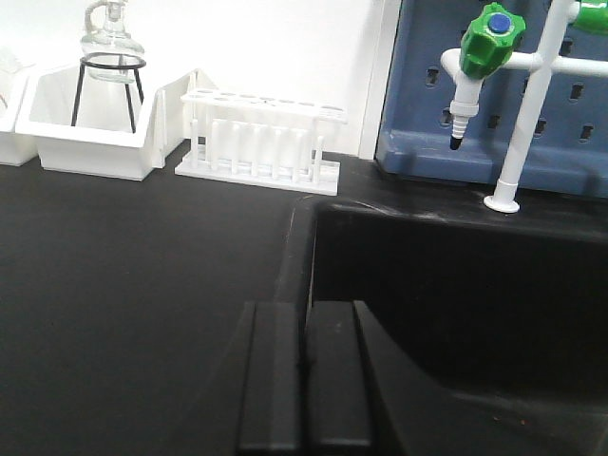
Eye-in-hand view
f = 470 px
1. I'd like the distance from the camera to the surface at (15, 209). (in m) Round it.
0.50 metres
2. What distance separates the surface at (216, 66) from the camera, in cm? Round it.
74 centimetres
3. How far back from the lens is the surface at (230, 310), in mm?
377 millimetres
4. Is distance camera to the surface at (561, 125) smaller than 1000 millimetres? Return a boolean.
True
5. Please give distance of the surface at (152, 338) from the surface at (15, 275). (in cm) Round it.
15 centimetres
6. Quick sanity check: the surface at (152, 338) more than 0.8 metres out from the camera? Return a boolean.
False
